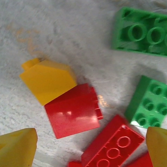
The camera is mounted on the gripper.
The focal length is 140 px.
The planar move that aligns the end effector with the yellow lego at pixel (47, 80) is 3.2 centimetres left and 3.1 centimetres up.
From the hand's current position, the red lego at pixel (71, 116) is to the left.
Measured along the approach axis, the fingertips are short of the yellow lego at pixel (47, 80) by 2.3 centimetres.
